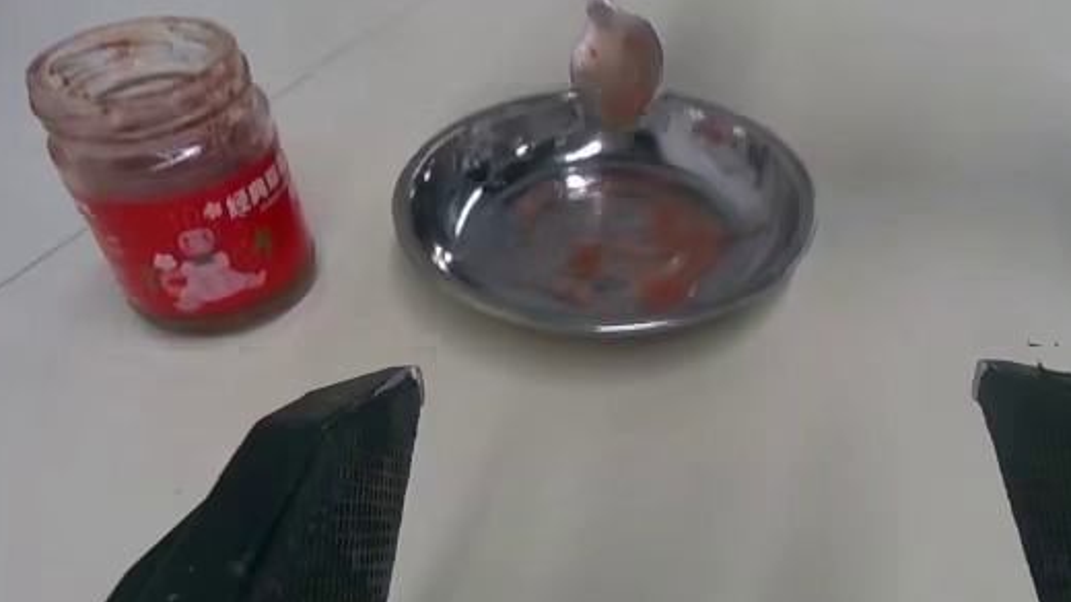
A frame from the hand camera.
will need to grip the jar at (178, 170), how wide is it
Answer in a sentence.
Side to side, the width of the jar at (178, 170) is about 57 mm.
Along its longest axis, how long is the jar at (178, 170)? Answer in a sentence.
The length of the jar at (178, 170) is about 92 mm.
